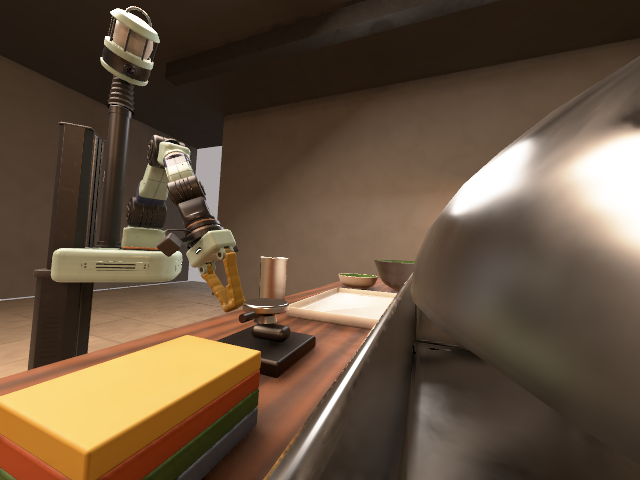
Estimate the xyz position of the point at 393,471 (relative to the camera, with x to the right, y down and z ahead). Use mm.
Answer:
(37, 117, 131)

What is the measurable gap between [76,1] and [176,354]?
4.576 metres

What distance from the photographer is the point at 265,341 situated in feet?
1.244

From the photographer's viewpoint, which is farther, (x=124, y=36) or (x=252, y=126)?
(x=252, y=126)

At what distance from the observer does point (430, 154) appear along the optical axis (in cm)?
371.8

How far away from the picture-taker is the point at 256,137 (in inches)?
191.61

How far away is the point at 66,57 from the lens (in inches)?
147.59

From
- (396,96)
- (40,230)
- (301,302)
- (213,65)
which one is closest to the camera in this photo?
(301,302)

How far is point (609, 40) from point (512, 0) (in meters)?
1.487

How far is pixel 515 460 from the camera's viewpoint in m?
0.192

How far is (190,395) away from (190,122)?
6551 millimetres

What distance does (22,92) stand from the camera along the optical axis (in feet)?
13.069

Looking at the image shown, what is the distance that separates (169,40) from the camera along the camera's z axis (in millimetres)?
3342

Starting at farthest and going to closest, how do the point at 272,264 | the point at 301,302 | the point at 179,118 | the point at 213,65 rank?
1. the point at 179,118
2. the point at 213,65
3. the point at 272,264
4. the point at 301,302

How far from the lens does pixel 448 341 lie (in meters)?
0.434

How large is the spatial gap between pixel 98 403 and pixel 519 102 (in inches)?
180.80

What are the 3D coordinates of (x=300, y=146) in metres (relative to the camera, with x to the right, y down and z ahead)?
(-0.338, -1.621, 4.508)

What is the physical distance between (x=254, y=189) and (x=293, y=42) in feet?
8.055

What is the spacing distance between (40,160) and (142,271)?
5.555m

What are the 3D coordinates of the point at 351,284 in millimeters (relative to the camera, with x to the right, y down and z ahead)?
(136, 192, 1120)

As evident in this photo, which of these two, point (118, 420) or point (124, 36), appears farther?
point (124, 36)

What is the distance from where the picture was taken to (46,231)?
4.282 meters

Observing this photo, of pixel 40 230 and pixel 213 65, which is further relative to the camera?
pixel 40 230
